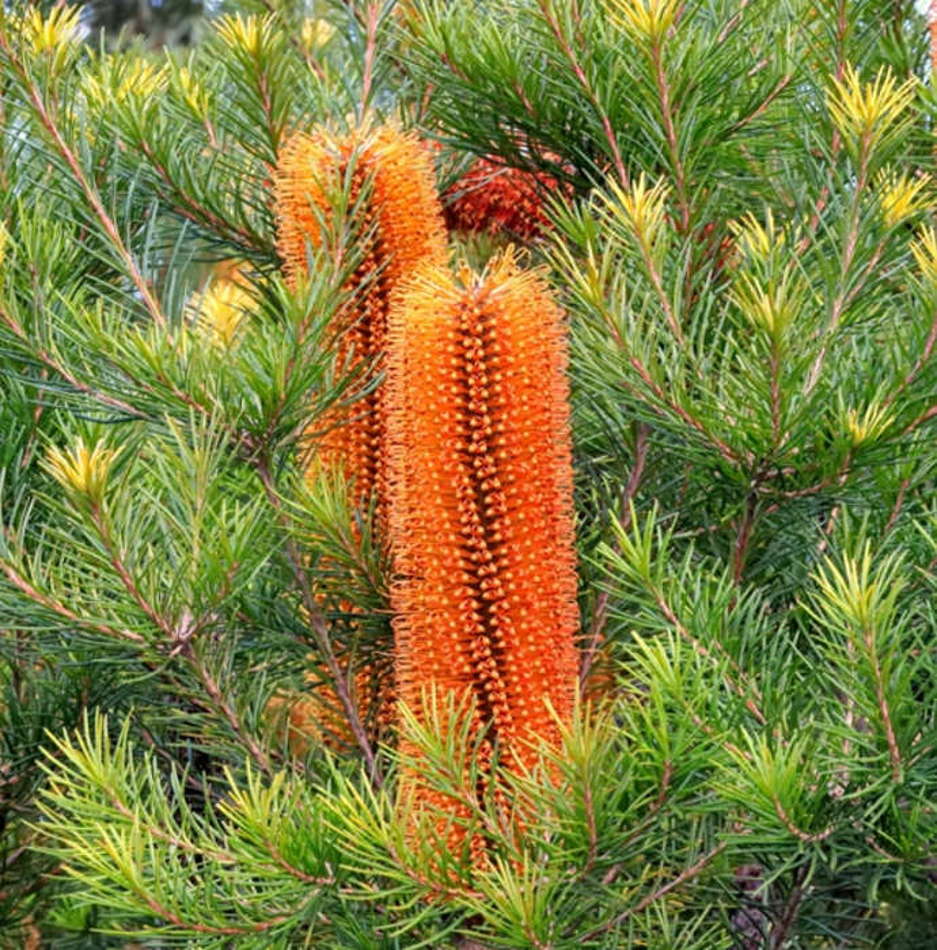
1. The reddish-brown stem at 319,624 — depth? [cm]
73.0
2. depth from camera for the spot at pixel 560,128
[cm]
80.4
3. Find the distance between the spot at pixel 549,341 and the camera. [cm]
68.9
4. Which is further off, the spot at pixel 402,440 or the spot at pixel 494,201?
spot at pixel 494,201
5. How far do you reckon the spot at pixel 402,440 is from the reddish-brown stem at 319,624? [cm]
7.8
